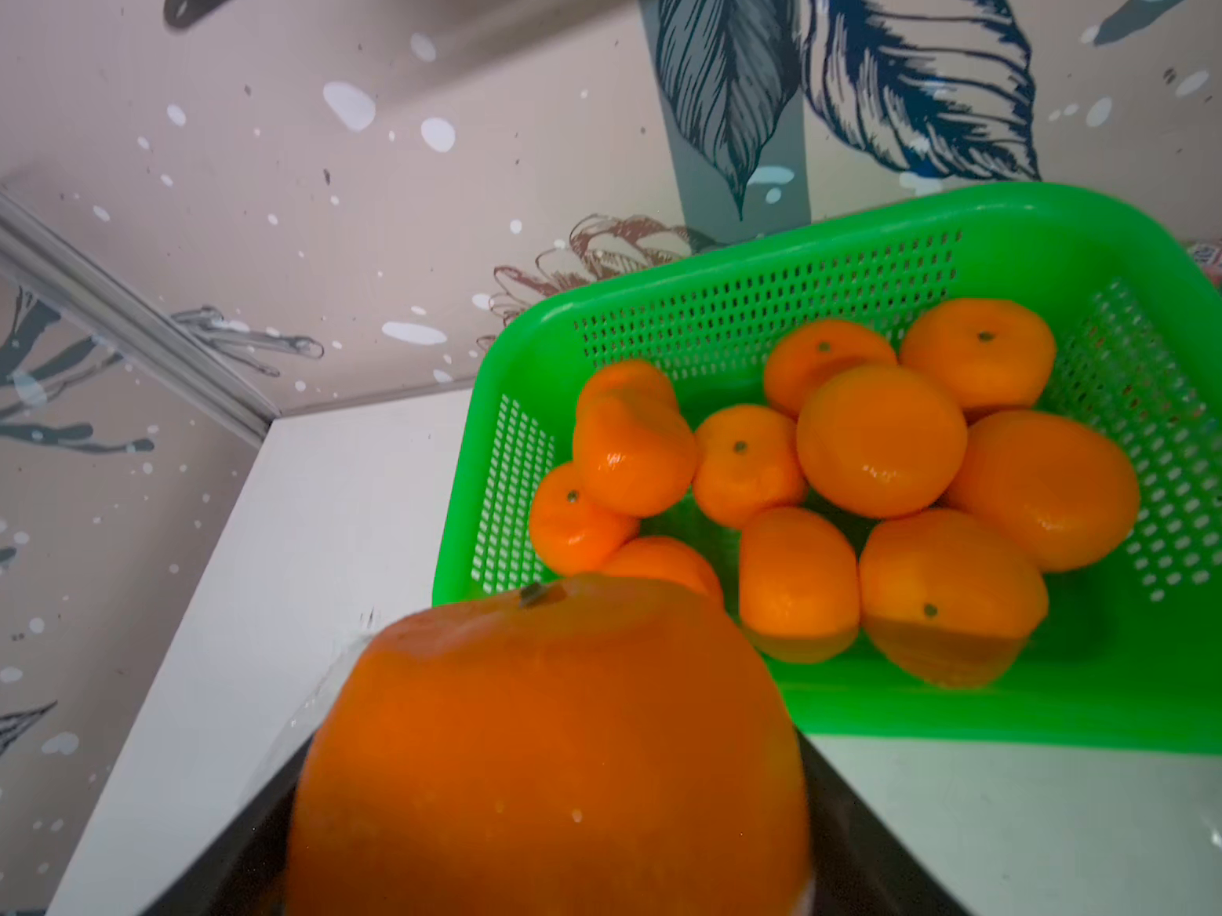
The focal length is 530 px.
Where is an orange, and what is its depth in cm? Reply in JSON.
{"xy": [1043, 479], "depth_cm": 24.5}
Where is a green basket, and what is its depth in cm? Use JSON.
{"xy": [1164, 659], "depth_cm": 23.1}
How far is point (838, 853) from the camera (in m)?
0.062
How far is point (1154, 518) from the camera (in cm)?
24.3
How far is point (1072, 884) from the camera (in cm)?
22.4
